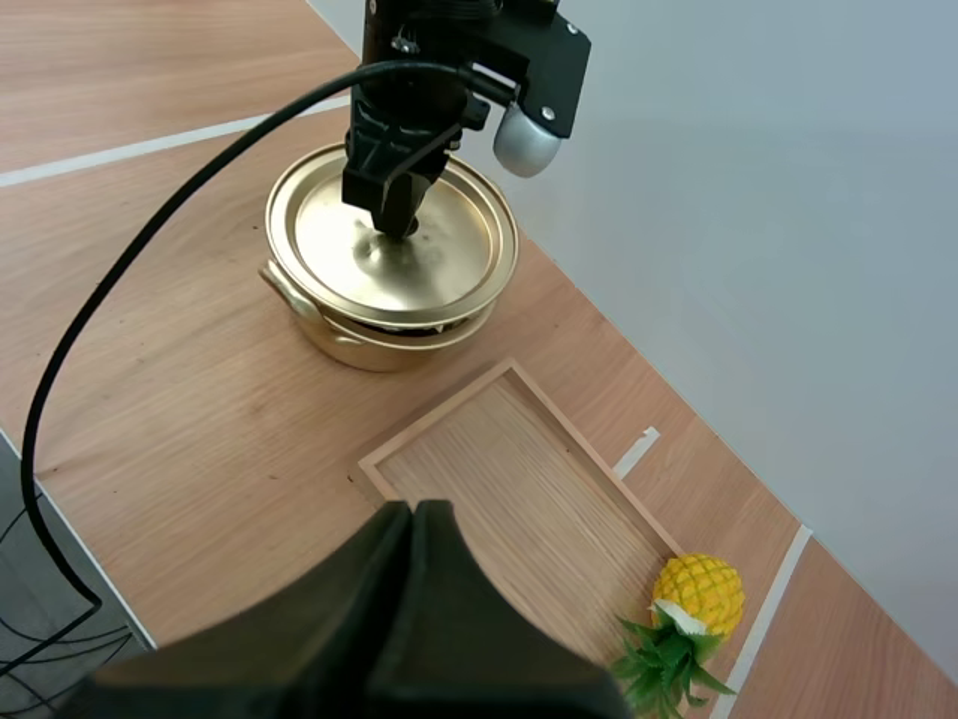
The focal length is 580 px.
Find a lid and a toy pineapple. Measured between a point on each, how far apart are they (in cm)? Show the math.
Lid: at (430, 277), depth ≈ 39.9 cm
Toy pineapple: at (696, 592), depth ≈ 37.7 cm
Gap across the image ≈ 27.3 cm
Depth gap = 39.9 − 37.7 = 2.2 cm
Total distance = √(gap across the image² + depth gap²) = √(27.3² + 2.2²) = 27.4 cm
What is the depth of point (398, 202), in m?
0.347
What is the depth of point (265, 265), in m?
0.347
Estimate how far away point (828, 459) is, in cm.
49.0
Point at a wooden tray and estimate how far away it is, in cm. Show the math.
Location: (557, 532)
Edges: (427, 414), (616, 621)
Apparent size = √((616 − 427)² + (621 − 414)²) = 280 px
Actual size ≈ 19.7 cm
Depth = focal length × actual size / apparent size = 580 × 19.7 / 280 = 40.8 cm
